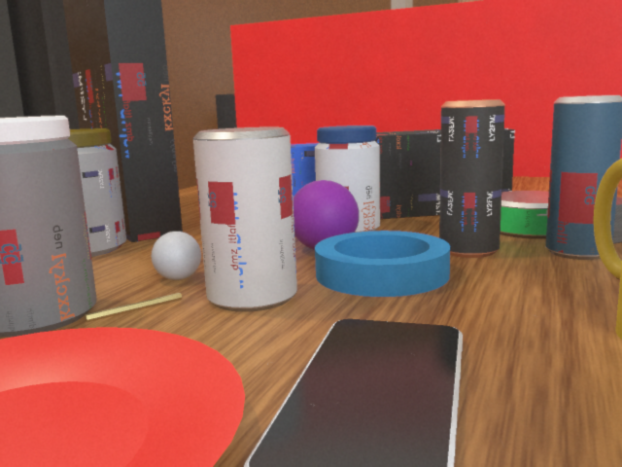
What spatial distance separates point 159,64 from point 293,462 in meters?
0.480

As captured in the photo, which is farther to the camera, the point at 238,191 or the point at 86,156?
the point at 86,156

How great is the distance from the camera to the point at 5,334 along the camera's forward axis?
1.187 feet

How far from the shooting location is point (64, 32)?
231.0cm

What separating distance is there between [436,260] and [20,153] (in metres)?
0.285

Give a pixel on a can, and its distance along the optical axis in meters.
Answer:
(246, 217), 0.374 meters

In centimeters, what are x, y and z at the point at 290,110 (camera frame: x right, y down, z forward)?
(-4.0, -23.6, 109.9)

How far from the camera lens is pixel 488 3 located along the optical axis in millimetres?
923

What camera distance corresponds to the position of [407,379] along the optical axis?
0.274 metres

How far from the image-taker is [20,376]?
29.6 cm

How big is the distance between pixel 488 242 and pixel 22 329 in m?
0.365

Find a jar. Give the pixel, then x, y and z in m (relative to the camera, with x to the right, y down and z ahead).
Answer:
(352,167), at (0.042, -0.066, 0.574)

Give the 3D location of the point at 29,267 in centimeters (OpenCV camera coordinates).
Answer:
(-17.5, 2.1, 35.5)

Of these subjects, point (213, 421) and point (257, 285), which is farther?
point (257, 285)

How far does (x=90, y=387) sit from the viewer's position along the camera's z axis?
11.30 inches

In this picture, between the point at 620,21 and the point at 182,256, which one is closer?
the point at 182,256

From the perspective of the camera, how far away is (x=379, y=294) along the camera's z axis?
1.352 feet

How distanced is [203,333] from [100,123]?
1.227 feet

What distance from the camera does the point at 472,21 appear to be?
36.95 inches
